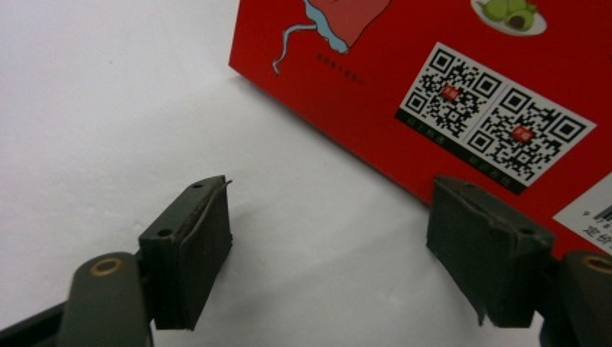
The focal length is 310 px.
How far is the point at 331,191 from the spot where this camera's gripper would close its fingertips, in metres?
0.002

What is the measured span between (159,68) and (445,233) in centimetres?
13.5

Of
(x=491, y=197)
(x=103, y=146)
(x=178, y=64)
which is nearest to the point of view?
(x=491, y=197)

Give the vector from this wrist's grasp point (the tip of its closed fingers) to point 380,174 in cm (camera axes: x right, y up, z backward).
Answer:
(1.9, 0.7, -0.6)

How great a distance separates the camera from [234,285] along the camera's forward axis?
9.9 centimetres

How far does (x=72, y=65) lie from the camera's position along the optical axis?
0.464 ft

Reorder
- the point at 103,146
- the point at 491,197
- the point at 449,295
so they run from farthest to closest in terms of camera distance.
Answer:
1. the point at 103,146
2. the point at 449,295
3. the point at 491,197

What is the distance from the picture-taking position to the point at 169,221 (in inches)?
2.68

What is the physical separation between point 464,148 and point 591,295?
47 mm

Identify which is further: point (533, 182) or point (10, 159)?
point (10, 159)

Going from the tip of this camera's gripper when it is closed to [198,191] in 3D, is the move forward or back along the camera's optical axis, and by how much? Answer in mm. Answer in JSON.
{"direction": "back", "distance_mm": 31}

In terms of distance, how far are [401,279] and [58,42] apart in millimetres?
184

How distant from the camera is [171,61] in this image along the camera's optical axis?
0.143 meters

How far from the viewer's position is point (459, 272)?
0.080 metres

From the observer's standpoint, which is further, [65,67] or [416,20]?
[65,67]

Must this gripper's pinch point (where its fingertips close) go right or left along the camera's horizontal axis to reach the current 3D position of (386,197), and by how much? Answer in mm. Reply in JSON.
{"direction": "right", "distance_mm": 20}

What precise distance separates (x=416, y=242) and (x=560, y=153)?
1.90 inches

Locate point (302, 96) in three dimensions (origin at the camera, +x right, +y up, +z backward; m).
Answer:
(-0.001, 0.030, -0.120)

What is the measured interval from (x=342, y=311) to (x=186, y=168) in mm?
75

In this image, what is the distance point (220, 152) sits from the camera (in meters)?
0.122

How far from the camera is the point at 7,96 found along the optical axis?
0.133 metres

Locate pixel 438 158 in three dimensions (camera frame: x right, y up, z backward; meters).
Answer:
(0.038, 0.005, -0.091)

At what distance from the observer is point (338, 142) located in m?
0.120

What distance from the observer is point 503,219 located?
0.066 m

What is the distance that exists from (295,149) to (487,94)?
67mm

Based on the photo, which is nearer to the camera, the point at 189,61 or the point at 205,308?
the point at 205,308

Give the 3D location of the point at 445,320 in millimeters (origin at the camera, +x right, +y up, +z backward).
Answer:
(43, -45, -96)
